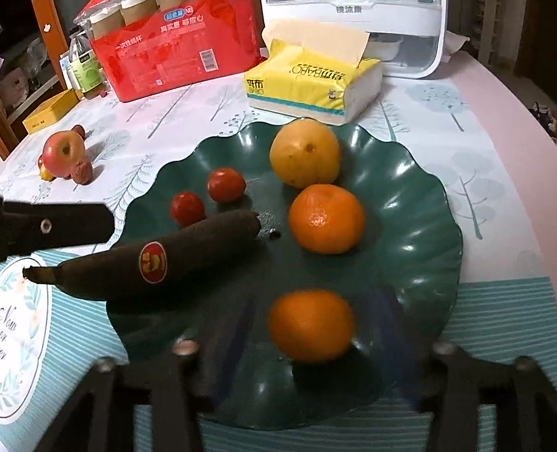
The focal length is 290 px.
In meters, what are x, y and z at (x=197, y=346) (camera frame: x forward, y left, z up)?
(0.082, 0.026, -0.037)

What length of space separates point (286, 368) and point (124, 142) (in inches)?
14.43

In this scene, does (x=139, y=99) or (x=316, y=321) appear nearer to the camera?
(x=316, y=321)

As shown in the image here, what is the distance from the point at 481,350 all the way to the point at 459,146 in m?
0.20

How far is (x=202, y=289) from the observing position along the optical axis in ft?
0.61

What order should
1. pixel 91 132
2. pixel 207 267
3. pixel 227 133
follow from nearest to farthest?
pixel 207 267
pixel 227 133
pixel 91 132

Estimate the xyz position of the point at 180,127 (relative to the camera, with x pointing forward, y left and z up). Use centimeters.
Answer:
(34.9, 13.0, 12.5)

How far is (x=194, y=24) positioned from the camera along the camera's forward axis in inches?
13.85

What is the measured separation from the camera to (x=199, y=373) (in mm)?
73

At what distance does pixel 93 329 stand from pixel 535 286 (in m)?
0.33

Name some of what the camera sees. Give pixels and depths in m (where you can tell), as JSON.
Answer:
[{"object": "apple", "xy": [64, 152]}, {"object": "dark green wavy plate", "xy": [422, 221], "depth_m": 0.175}, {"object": "red sticker", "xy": [154, 262], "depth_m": 0.168}, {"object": "yellow fruit", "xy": [306, 152], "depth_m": 0.196}, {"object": "yellow tissue pack", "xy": [313, 81], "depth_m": 0.263}]

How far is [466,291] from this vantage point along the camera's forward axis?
0.508ft

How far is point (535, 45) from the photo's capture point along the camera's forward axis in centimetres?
149.3

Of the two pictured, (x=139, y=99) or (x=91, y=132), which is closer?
(x=91, y=132)

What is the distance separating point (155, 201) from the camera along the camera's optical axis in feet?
0.76

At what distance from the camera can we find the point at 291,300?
13.5cm

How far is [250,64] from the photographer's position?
1.422 feet

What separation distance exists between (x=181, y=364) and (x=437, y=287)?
13.4 centimetres
